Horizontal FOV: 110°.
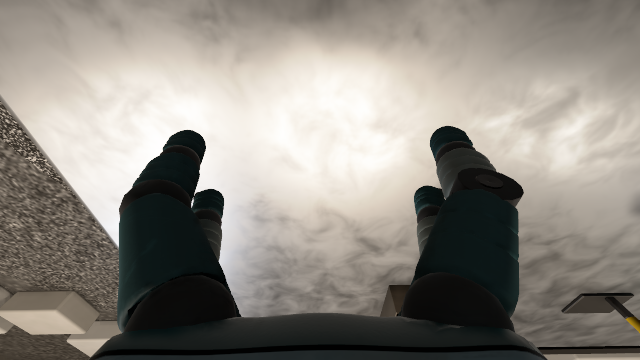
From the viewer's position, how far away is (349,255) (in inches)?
16.09

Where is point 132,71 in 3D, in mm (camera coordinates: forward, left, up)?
(236, 195, 113)

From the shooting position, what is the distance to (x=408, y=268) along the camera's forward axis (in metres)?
0.43

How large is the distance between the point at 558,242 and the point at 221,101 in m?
0.58

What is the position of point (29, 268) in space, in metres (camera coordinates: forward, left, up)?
(1.721, 2.211, -0.673)

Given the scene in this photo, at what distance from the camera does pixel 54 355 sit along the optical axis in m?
2.66

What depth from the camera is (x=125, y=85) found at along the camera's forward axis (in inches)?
9.58

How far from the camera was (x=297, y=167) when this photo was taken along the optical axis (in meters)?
0.30

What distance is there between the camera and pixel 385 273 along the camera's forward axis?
0.44 m

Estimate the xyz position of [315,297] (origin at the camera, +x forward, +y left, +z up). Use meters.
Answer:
(0.488, 0.010, -0.254)

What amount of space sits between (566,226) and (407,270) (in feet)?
0.86

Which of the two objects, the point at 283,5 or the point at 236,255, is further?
the point at 236,255

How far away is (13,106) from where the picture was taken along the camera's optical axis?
25.5cm

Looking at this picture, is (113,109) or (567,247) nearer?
(113,109)

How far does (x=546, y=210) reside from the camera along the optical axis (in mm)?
351

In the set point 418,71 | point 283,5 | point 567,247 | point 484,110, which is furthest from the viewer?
point 567,247

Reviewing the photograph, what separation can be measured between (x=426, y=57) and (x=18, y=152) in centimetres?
191.5

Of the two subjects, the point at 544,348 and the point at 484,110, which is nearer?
the point at 484,110

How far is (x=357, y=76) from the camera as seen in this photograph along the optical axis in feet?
0.79

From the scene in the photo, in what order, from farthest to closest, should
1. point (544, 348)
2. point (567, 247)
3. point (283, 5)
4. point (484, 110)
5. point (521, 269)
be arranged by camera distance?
point (544, 348)
point (521, 269)
point (567, 247)
point (484, 110)
point (283, 5)

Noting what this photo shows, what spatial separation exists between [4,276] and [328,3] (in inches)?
121.23

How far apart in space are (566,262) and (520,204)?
21.5 cm

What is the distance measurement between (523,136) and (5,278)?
3240mm
